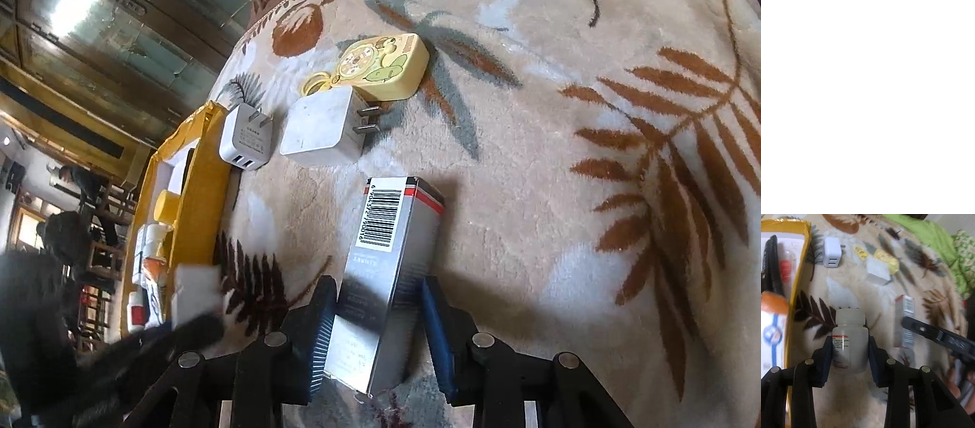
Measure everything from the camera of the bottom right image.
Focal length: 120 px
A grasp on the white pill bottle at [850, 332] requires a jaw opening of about 33 mm.
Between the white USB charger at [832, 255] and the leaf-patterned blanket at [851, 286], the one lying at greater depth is the leaf-patterned blanket.
